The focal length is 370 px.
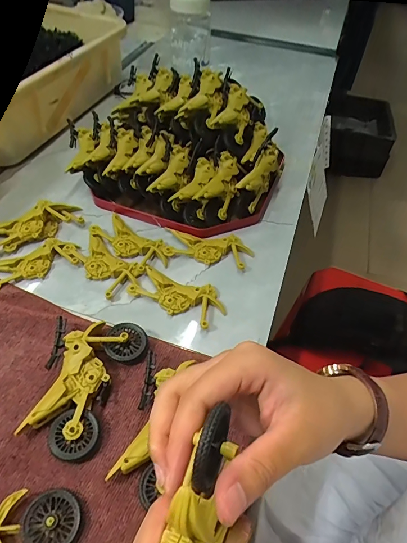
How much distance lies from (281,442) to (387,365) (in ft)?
1.709

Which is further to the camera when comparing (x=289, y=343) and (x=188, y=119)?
(x=289, y=343)

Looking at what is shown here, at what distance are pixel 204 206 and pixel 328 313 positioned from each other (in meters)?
0.329

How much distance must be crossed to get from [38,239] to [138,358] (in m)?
0.191

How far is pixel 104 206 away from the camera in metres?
0.461

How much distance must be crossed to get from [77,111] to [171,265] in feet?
1.071

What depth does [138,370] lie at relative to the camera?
0.323m

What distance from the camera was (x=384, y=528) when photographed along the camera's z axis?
26.7 centimetres

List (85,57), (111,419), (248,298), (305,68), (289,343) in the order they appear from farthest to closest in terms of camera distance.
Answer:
1. (305,68)
2. (289,343)
3. (85,57)
4. (248,298)
5. (111,419)

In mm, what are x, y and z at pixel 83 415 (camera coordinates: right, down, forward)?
(-93, 111, 286)

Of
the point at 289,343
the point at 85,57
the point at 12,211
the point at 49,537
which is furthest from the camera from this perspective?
the point at 289,343

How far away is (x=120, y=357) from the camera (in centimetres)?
32.2

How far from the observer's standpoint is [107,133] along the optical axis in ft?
1.575

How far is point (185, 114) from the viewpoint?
466 mm

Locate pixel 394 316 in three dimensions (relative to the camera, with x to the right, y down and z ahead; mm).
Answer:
(339, 79, 657)

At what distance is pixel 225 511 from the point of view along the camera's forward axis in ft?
0.473

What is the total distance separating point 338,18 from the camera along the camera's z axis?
103.0cm

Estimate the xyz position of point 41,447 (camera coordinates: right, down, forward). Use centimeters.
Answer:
(-12.2, 13.3, 28.0)

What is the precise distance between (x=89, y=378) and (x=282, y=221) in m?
0.302

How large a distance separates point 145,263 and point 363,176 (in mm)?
1708

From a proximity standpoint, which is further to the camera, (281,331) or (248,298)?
(281,331)

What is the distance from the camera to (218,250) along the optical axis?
1.388 feet

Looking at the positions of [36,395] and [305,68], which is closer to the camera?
[36,395]
